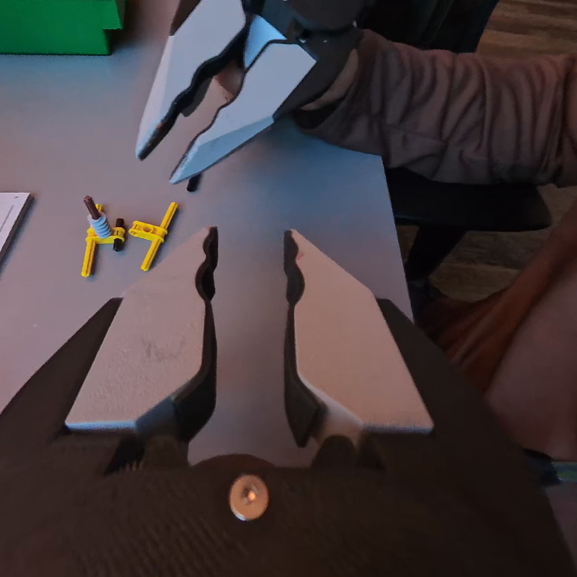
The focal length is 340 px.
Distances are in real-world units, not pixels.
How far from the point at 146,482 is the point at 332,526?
2.8 cm

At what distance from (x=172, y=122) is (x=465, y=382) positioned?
171mm

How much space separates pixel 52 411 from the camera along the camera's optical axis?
0.062 metres

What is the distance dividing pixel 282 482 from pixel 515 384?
209 mm

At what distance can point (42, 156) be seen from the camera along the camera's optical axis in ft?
0.747

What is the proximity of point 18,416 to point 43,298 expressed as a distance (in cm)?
15.4

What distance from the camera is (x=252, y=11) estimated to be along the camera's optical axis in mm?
176

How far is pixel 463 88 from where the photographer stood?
28.8cm

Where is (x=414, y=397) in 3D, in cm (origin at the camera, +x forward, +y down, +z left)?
(7.3, 2.2, -2.5)

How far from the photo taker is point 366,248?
9.46 inches

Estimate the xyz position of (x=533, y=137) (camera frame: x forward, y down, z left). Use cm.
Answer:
(31.0, -13.5, -21.1)

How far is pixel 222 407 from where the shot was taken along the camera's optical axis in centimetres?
17.6

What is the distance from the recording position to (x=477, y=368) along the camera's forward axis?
247 millimetres

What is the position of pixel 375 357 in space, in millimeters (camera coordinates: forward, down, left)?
(81, 15, -19)

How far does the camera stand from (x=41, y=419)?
61 millimetres

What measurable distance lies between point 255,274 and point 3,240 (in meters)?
0.160

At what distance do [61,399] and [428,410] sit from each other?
0.239ft

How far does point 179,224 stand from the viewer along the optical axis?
222mm
